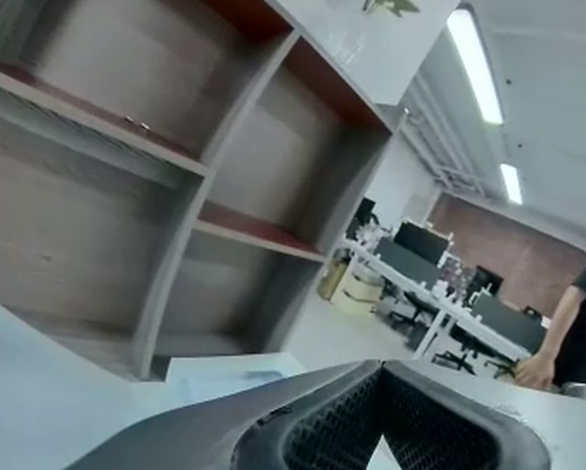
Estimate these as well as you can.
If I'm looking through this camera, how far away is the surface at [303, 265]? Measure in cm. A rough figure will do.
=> 53 centimeters
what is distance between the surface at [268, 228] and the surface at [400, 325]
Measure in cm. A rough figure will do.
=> 331 centimeters
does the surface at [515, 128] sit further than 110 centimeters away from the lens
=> yes
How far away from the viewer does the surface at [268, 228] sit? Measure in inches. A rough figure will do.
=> 19 inches
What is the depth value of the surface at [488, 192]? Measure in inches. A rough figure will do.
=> 152 inches
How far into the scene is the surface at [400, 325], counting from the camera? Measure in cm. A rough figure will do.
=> 321 centimeters
